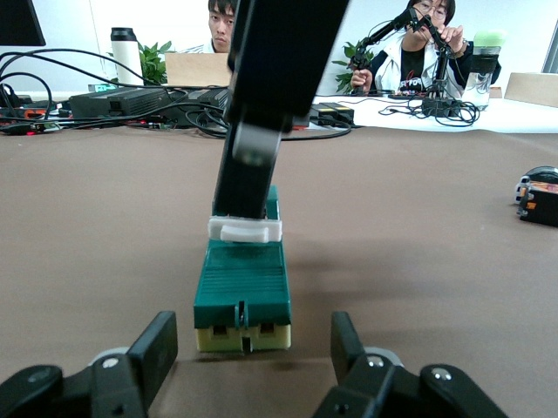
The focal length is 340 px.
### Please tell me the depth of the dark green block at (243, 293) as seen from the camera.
0.155 m

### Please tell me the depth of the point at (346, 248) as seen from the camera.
0.248 m

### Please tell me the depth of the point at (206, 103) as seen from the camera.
0.660 m

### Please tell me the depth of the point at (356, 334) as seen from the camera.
0.131 m

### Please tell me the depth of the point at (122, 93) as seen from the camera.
0.713 m

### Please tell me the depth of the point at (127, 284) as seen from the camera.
0.207 m

